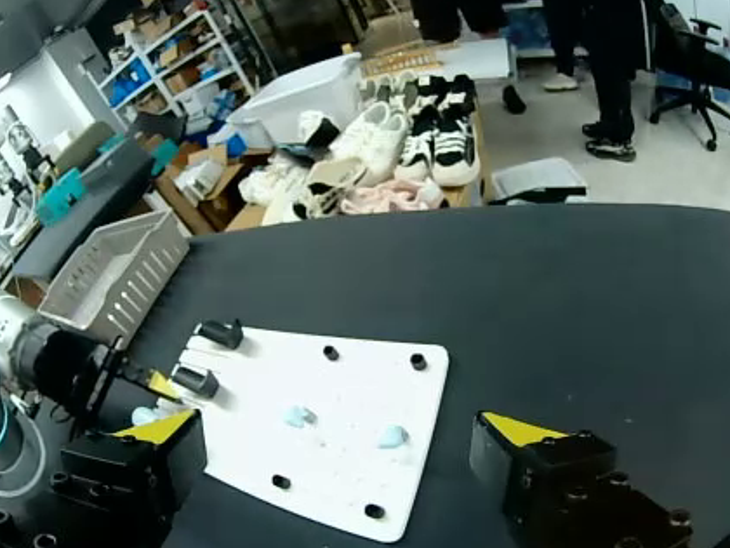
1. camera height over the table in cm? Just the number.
26.5
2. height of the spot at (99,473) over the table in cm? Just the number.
22.0
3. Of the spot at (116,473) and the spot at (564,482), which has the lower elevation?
spot at (564,482)
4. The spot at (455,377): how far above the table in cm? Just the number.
0.0
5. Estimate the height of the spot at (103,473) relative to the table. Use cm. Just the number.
21.9
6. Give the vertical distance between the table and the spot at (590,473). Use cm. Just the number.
18.2
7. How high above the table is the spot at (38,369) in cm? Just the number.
15.3
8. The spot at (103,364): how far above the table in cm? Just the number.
9.3
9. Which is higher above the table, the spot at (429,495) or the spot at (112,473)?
spot at (112,473)
